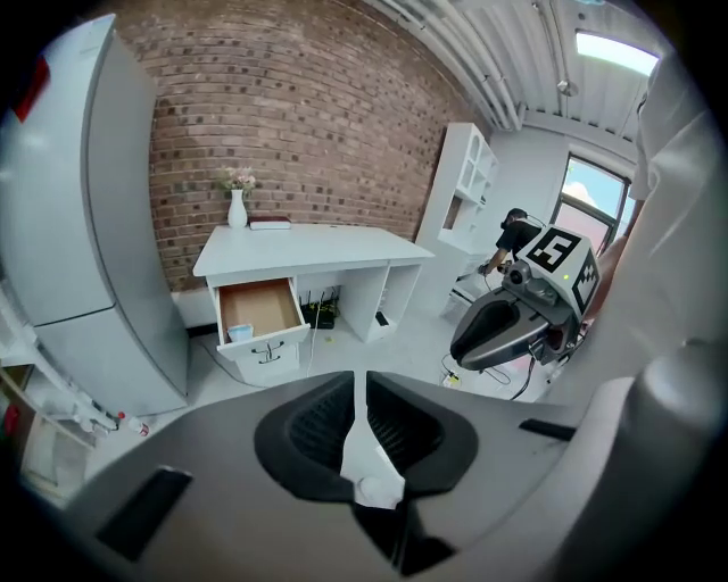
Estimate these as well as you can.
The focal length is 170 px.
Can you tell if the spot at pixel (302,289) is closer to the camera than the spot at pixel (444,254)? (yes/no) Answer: Yes
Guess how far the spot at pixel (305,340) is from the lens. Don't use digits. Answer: One hundred thirty centimetres
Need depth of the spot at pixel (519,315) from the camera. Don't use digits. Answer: Sixteen centimetres
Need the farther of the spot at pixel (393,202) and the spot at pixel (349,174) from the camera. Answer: The spot at pixel (393,202)
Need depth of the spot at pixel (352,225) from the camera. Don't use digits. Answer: One hundred fifty-one centimetres
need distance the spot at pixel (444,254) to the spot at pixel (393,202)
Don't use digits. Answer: Seventy-five centimetres
